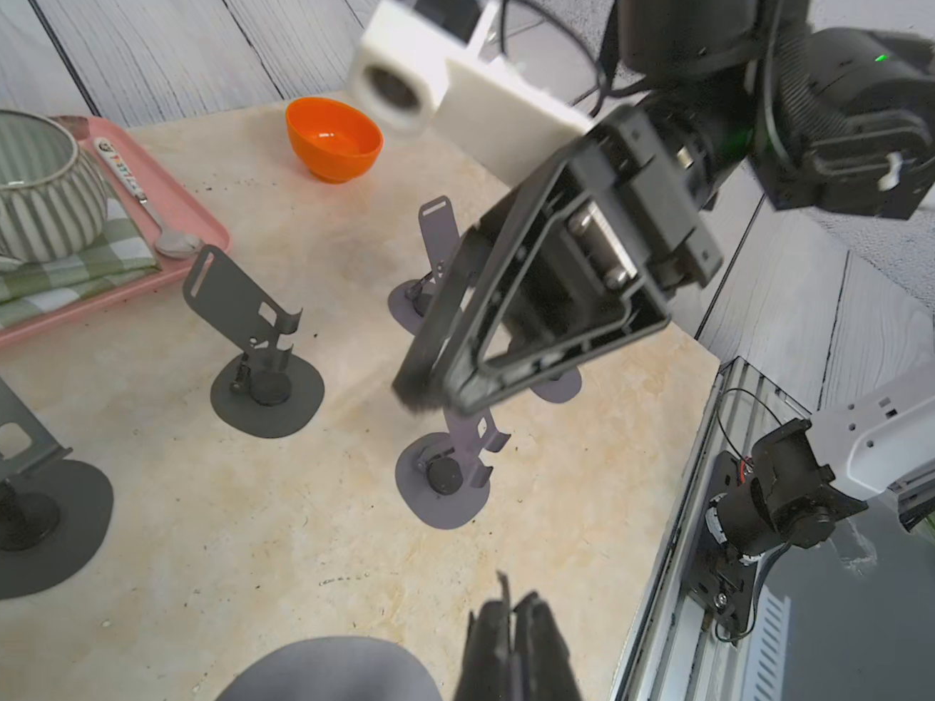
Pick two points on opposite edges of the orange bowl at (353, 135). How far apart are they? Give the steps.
Physical size ~ 11.4 cm
Opposite edges: (296, 100), (366, 170)
Size in pixels = sqrt((366 - 296)**2 + (170 - 100)**2) = 99 px
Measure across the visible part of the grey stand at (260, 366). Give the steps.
Physical size ~ 13.5 cm
Opposite edges: (233, 261), (278, 437)
Size in pixels = sqrt((278 - 233)**2 + (437 - 261)**2) = 182 px
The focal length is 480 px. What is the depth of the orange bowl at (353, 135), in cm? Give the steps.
Depth = focal length * physical size / size in pixels = 480 * 11.4 / 99 = 55.3 cm
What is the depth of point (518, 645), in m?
0.081
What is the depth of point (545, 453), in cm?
49.0
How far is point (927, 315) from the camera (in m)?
0.605
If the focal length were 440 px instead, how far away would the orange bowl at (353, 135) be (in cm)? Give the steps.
Depth = focal length * physical size / size in pixels = 440 * 11.4 / 99 = 50.7 cm
